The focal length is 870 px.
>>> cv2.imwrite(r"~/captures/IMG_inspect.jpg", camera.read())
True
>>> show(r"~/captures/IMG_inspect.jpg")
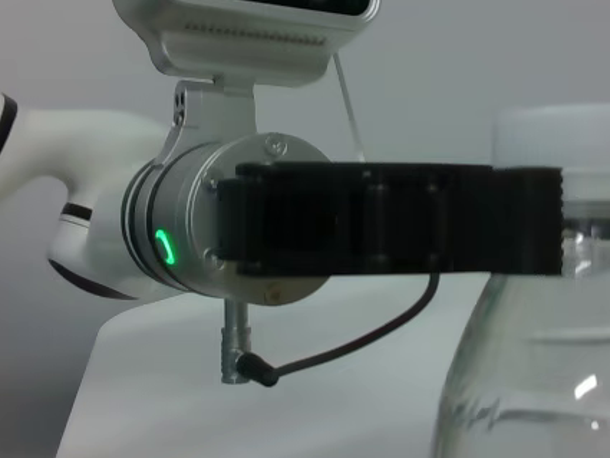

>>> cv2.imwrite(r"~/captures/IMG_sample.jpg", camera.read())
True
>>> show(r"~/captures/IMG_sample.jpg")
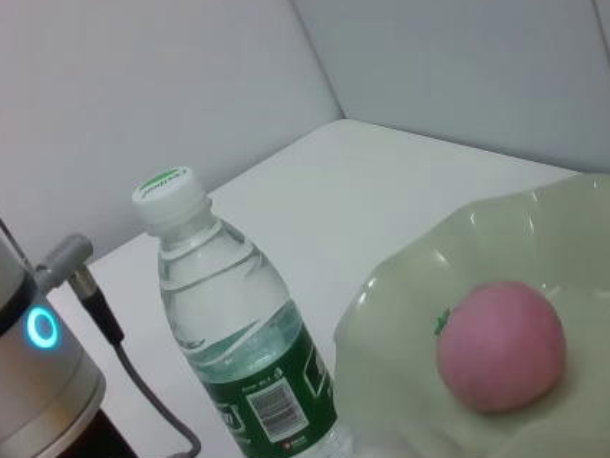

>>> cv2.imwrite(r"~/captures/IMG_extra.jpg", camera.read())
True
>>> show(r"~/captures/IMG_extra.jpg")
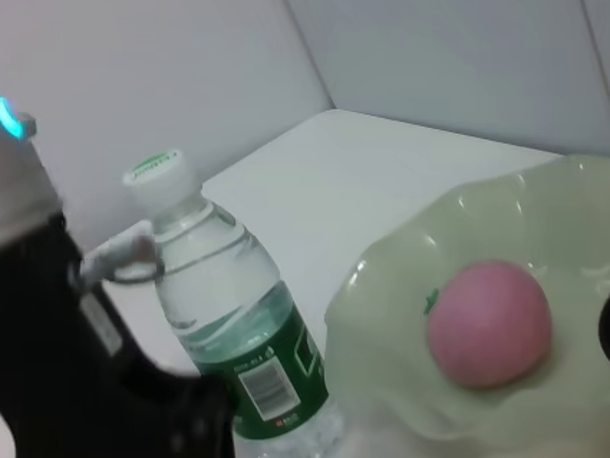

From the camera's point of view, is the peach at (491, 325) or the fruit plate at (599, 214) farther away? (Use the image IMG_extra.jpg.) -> The fruit plate sits farther back.
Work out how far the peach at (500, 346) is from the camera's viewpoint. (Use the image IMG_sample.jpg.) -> The depth is 0.416 metres.
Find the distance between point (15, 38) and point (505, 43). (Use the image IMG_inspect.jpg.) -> 0.391 metres or so.
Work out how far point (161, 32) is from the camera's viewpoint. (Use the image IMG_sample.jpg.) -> 0.845 metres.
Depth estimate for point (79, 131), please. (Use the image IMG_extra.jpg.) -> Roughly 0.854 metres from the viewpoint.
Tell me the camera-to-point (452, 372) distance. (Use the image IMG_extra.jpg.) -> 0.442 metres, roughly.
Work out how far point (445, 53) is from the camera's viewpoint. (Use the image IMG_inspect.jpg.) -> About 0.715 metres.
